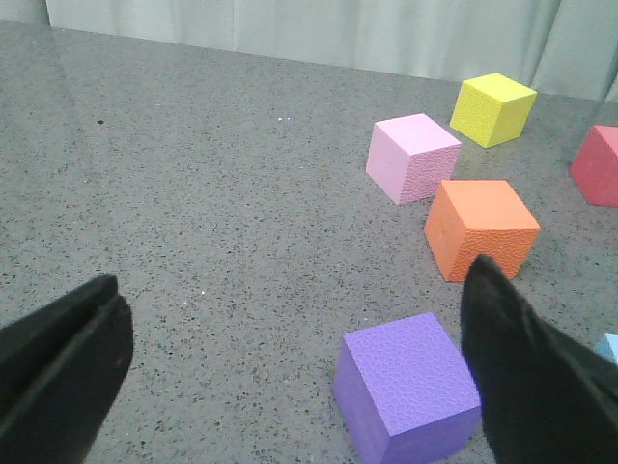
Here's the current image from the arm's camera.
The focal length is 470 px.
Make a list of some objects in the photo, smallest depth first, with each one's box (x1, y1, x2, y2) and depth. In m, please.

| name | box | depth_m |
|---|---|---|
| purple cube | [333, 313, 481, 464] | 0.247 |
| orange cube | [425, 180, 540, 282] | 0.359 |
| pink cube | [366, 113, 461, 205] | 0.427 |
| pink cube | [571, 126, 618, 207] | 0.487 |
| yellow cube | [450, 73, 537, 148] | 0.535 |

